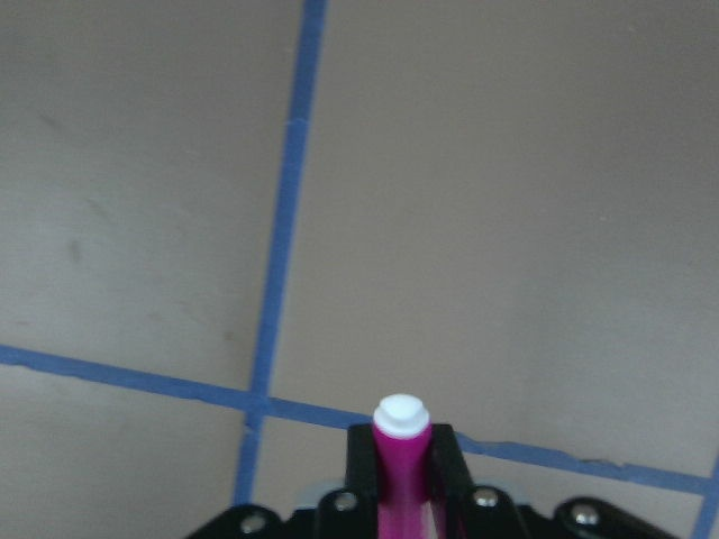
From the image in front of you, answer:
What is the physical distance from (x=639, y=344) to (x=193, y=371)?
0.217m

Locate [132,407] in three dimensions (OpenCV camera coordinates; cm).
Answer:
(-11.3, 6.8, 25.8)

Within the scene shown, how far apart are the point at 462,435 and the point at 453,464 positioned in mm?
136

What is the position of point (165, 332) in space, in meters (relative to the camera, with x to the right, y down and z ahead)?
(-0.094, 0.030, 0.251)

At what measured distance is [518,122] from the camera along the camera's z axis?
0.764 ft

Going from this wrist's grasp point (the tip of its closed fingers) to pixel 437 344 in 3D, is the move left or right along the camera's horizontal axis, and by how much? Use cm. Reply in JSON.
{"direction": "right", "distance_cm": 2.5}

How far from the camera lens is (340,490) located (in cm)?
11.6

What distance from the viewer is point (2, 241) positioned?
0.796 ft

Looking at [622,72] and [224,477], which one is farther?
[224,477]

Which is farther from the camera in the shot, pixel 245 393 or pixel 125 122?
pixel 245 393

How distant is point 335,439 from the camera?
0.262 metres

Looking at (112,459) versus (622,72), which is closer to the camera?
(622,72)

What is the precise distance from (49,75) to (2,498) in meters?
0.213

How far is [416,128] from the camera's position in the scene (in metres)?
0.233

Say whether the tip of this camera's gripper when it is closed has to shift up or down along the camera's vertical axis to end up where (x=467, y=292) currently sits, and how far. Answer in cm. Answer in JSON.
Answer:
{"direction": "up", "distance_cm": 4.7}

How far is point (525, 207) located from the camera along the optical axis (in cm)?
24.0

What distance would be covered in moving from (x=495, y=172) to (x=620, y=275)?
0.078m

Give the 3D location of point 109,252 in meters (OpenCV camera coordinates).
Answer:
(-0.117, -0.008, 0.243)

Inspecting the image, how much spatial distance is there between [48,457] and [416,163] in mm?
234

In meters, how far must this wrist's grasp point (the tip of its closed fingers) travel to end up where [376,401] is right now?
0.098

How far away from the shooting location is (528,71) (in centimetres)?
22.9

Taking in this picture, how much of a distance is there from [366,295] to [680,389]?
0.530 ft

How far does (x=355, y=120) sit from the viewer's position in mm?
232

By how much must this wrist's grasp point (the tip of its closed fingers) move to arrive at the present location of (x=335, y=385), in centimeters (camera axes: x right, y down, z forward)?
(-2.5, -0.1, 9.6)

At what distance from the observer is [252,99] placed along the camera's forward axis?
0.755ft
